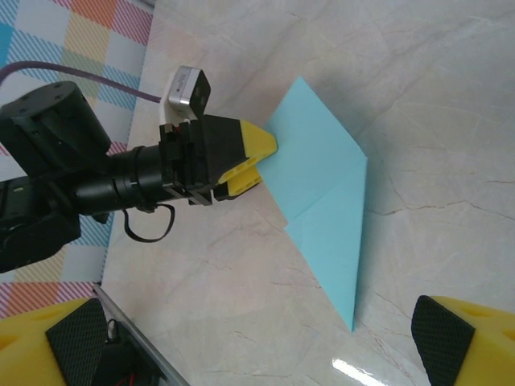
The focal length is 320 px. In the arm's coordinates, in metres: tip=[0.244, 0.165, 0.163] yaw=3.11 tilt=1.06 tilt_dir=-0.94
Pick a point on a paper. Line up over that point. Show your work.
Paper: pixel (322, 177)
Spot straight below the gripper: (448, 299)
Offset right in the picture ≈ -0.072 m
Offset up in the picture ≈ 0.096 m
Picture right, in the arm's axes = (cos(yaw), sin(yaw)) = (cos(3.11), sin(3.11)) = (-1.000, 0.032)
Picture up, in the arm's axes = (-sin(yaw), cos(yaw)) = (-0.032, -1.000)
Move = offset right × picture right + offset up × picture up = -0.072 × (-1.000, 0.032) + 0.096 × (-0.032, -1.000) = (0.069, -0.098) m
Goal = tip + move = (0.244, 0.165) + (0.069, -0.098) = (0.313, 0.067) m
Length of the move = √(0.069² + (-0.098)²) = 0.120 m
Lined up already (within 0.02 m)? 0.120 ≥ 0.02, so no
